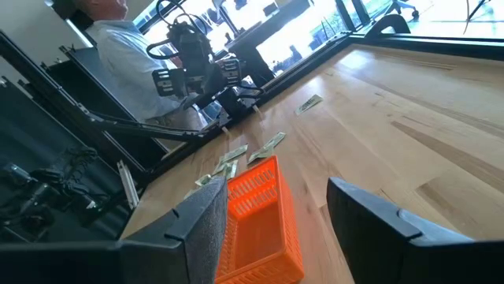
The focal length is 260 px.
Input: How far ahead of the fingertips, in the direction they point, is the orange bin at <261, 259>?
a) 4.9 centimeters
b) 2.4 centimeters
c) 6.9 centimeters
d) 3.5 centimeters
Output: c) 6.9 centimeters
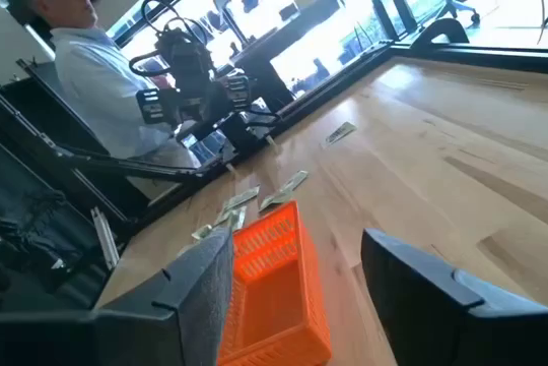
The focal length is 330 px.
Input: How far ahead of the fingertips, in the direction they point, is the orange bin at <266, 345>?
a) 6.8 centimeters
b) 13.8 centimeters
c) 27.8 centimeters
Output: a) 6.8 centimeters
